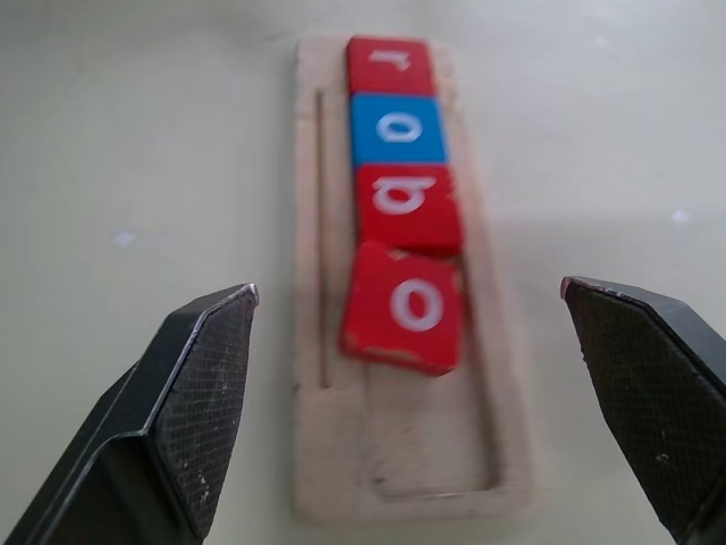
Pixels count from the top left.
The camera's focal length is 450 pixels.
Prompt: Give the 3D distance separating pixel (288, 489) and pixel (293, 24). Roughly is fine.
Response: distance from pixel (288, 489) to pixel (293, 24) is roughly 17 centimeters

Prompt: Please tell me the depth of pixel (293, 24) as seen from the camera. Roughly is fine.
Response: Pixel (293, 24) is at a depth of 18 centimeters.

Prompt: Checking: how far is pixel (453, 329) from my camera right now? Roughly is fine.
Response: The depth at pixel (453, 329) is 12 centimeters.

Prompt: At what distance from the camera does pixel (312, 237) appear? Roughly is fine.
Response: Pixel (312, 237) appears at a camera distance of 13 centimeters.

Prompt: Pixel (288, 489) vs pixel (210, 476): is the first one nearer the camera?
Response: nope

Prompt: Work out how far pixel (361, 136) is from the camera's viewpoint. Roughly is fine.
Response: The depth of pixel (361, 136) is 15 centimeters.

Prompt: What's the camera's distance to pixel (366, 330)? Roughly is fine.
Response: Pixel (366, 330) lies at roughly 11 centimeters from the camera.

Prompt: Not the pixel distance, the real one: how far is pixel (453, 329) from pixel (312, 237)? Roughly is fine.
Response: Pixel (453, 329) and pixel (312, 237) sit about 5 centimeters from each other.

